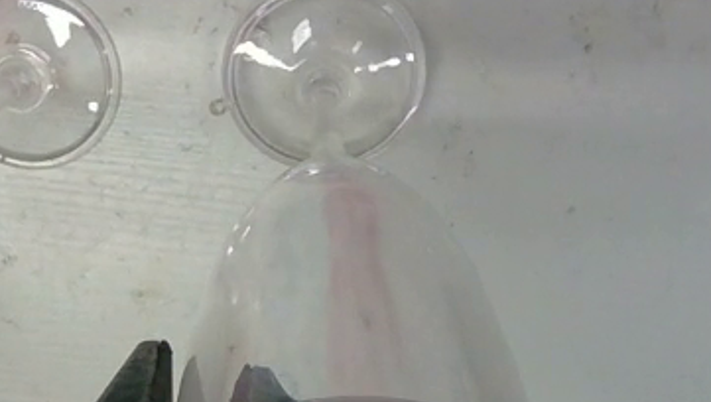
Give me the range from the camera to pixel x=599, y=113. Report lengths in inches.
~12.8in.

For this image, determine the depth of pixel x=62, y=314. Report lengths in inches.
~13.2in.

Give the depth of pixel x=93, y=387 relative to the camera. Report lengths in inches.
~13.7in.

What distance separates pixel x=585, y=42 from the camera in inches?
~12.5in.

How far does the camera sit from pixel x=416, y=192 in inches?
~13.0in.

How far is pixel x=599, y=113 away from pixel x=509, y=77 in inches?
~1.4in.

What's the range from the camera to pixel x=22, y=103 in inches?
~12.1in.

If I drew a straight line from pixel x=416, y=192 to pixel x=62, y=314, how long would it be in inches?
~5.9in.

